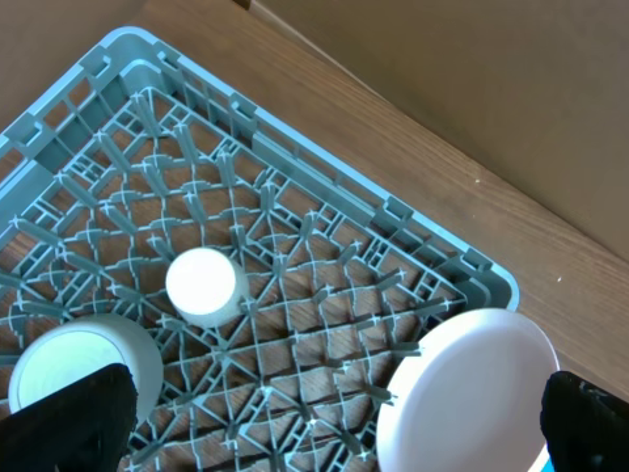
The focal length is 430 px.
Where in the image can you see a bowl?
(84,370)

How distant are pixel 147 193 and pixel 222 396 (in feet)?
0.783

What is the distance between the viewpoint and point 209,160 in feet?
1.657

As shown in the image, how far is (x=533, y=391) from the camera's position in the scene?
0.333m

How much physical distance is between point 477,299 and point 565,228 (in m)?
0.193

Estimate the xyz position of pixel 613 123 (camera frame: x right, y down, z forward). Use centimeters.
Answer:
(28.9, -10.8, 39.0)

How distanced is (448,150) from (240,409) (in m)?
0.413

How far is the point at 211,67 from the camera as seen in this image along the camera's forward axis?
1.844 feet

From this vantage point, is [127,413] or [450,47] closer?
[127,413]

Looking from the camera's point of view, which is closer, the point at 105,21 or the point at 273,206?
the point at 273,206

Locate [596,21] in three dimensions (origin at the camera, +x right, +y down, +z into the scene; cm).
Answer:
(22.6, -17.2, 32.4)

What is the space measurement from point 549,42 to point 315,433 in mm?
438

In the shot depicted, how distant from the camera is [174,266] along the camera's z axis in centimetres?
36.8

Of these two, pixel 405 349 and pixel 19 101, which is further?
pixel 19 101

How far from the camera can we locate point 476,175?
1.851 ft

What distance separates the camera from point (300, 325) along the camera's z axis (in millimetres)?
472

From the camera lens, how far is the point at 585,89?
37.9 cm

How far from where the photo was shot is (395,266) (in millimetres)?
500
